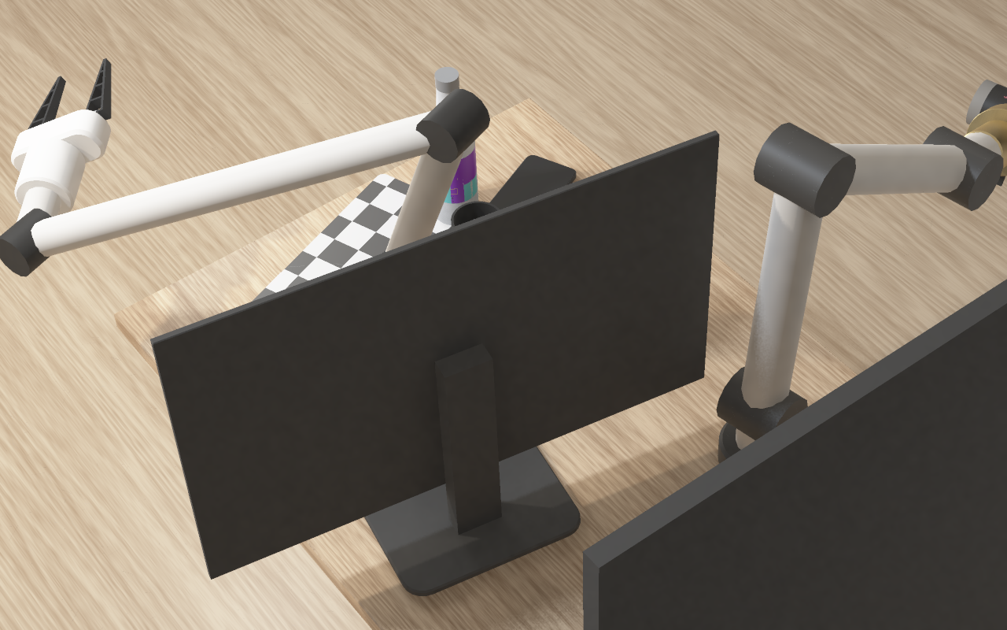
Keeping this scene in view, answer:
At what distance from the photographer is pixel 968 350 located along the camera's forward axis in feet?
5.493

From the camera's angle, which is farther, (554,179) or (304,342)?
(554,179)

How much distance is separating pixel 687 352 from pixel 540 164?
495mm

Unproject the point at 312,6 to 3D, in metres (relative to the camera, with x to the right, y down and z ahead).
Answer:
(-0.390, -0.630, 3.973)

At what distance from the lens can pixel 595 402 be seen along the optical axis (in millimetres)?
2189

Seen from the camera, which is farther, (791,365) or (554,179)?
(554,179)

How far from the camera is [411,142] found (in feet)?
6.903

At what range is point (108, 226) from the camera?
2238mm

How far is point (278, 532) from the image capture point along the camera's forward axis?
208.4cm

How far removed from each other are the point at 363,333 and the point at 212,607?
1167 mm

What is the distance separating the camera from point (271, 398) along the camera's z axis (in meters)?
1.935

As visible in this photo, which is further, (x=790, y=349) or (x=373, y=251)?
(x=373, y=251)

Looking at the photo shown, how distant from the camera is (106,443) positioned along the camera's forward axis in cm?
320.3

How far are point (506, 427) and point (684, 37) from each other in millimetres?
1883

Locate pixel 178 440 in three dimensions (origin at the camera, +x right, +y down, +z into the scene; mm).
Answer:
(-320, 124, 1914)

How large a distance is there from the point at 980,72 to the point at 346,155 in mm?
1990

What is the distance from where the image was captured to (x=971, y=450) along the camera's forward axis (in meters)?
1.810
